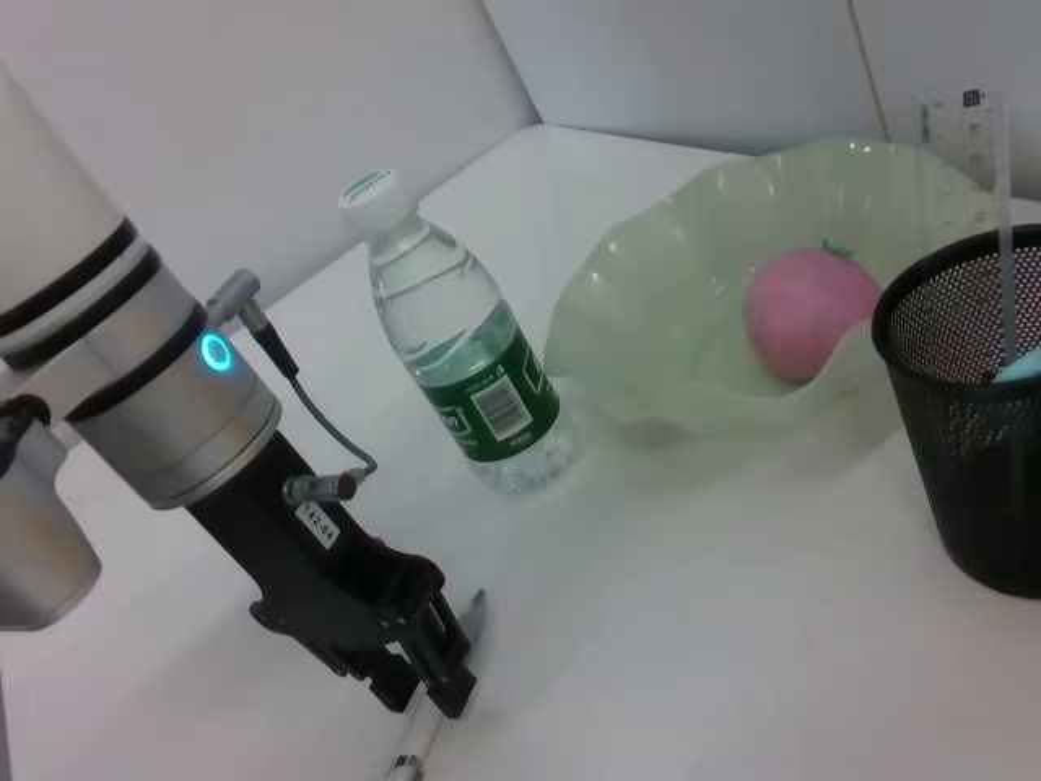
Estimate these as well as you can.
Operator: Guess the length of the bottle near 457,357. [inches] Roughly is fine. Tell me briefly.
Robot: A ruler laid along the bottle near 457,357 would read about 7 in.
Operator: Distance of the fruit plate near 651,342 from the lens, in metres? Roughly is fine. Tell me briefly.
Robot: In camera coordinates, the fruit plate near 651,342 has a depth of 0.55 m.
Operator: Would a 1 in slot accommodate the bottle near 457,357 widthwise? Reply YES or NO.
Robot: NO
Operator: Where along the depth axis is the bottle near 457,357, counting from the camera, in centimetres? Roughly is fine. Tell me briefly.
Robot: The estimated depth of the bottle near 457,357 from the camera is 47 cm.
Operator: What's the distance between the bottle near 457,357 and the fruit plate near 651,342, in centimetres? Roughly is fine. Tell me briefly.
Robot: The bottle near 457,357 and the fruit plate near 651,342 sit about 13 cm from each other.
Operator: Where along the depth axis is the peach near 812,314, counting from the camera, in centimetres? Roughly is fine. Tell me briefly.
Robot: The peach near 812,314 sits 45 cm from the camera.
